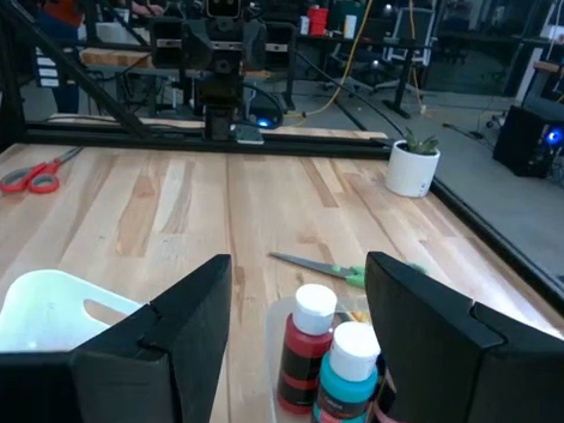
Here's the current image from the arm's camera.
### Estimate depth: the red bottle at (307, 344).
about 253 mm

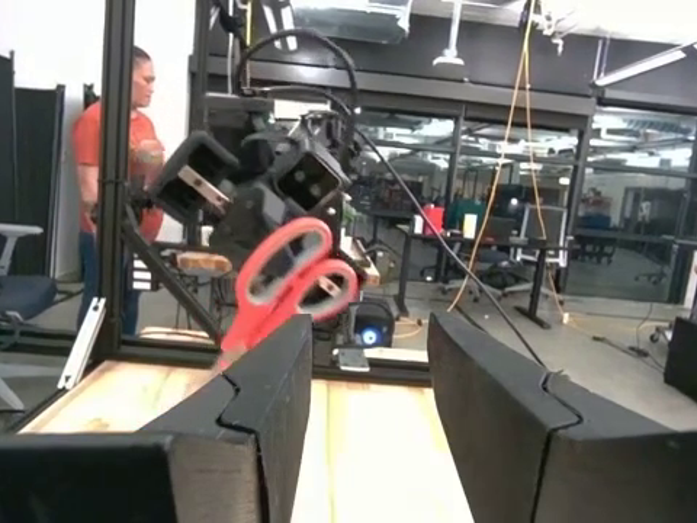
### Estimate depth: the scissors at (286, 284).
about 292 mm

